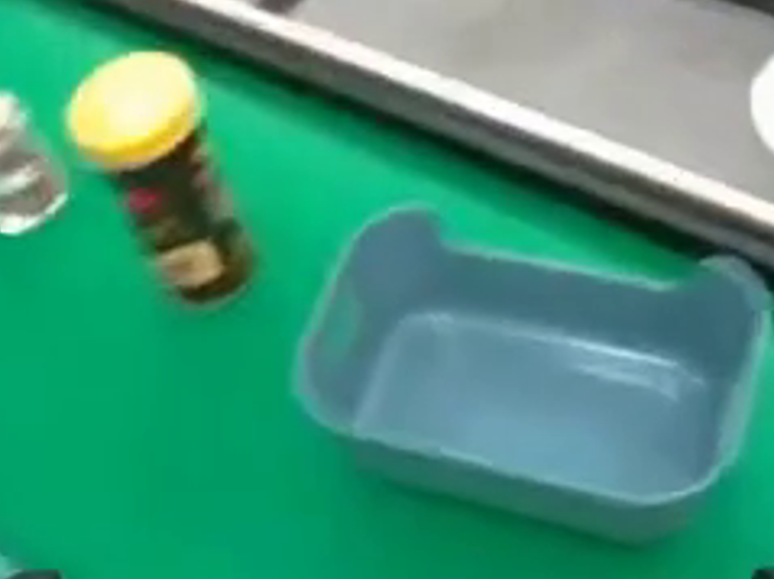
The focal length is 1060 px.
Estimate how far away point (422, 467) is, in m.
0.389
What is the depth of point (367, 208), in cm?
50.0
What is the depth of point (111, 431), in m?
0.467
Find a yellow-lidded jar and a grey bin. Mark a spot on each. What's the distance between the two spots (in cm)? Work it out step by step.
Yellow-lidded jar: pixel (131, 118), depth ≈ 40.2 cm
Grey bin: pixel (535, 386), depth ≈ 43.1 cm
Gap across the image ≈ 18.9 cm
Depth gap = 43.1 - 40.2 = 2.9 cm
Straight-line distance = √(gap across the image² + depth gap²) = √(18.9² + 2.9²) = 19.1 cm
